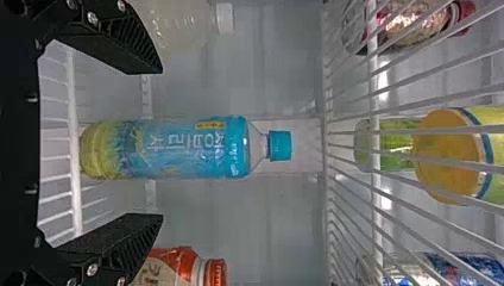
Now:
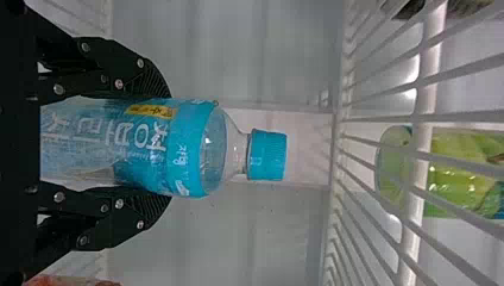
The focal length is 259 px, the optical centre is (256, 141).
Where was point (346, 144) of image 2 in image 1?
[333, 138]
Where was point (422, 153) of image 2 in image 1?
[376, 130]
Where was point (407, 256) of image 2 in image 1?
[375, 188]
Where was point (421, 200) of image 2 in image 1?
[378, 155]
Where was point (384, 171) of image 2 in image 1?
[358, 147]
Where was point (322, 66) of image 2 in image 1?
[310, 84]
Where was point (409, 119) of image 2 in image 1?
[368, 114]
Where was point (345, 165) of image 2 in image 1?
[333, 153]
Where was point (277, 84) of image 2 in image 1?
[278, 99]
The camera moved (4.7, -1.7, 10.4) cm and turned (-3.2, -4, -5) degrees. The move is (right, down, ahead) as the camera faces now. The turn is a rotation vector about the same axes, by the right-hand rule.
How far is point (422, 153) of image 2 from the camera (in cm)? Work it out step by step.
In image 1: (376, 130)
Lens distortion: small
With the camera's turn undone = (376, 130) rotated by (3.2, 4, 5) degrees = (400, 127)
Disparity in y = 127 - 153 = -26 px
Pixels from centre = 127 - 141 = -14 px
Depth = (focal length × move down - pixels from centre × move ahead) / disparity = (259 × (-1.7) - (-14) × 10.4) / (-26) = (-440.3 - (-145.6)) / (-26) = -294.7 / (-26) = 11.3 cm
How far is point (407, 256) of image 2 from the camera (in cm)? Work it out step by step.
In image 1: (375, 188)
Lens distortion: small
With the camera's turn undone = (375, 188) rotated by (3.2, 4, 5) degrees = (392, 186)
Disparity in y = 186 - 256 = -70 px
Pixels from centre = 186 - 141 = 45 px
Depth = (focal length × move down - pixels from centre × move ahead) / disparity = (259 × (-1.7) - 45 × 10.4) / (-70) = (-440.3 - 468) / (-70) = -908.3 / (-70) = 13.0 cm
